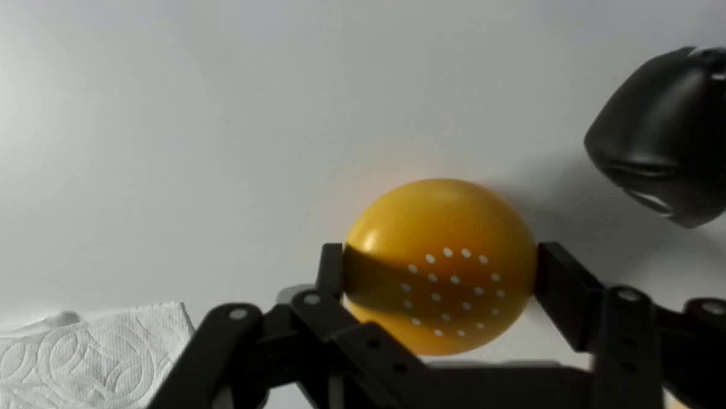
Need depth of point <36, 403> from the camera. No need to be exact.

Around 239mm

From this vantage point, how far off is point <482, 355>? No need to be exact.

Around 225mm

If I'm looking through this camera, how far away is point <423, 170>? No need to be exact.

Around 196mm

how far point <36, 403> from point <482, 355>
No need to be exact.

Around 241mm

Tell me how far into the scene point <563, 227> sits, measured from the camera. No need to be exact.

Around 201mm

Say which is more distant from the camera: point <616, 157> or point <200, 233>.

Point <200, 233>

How far away does point <698, 124> sit from the point where this was shot? No need to be exact.

Around 140mm

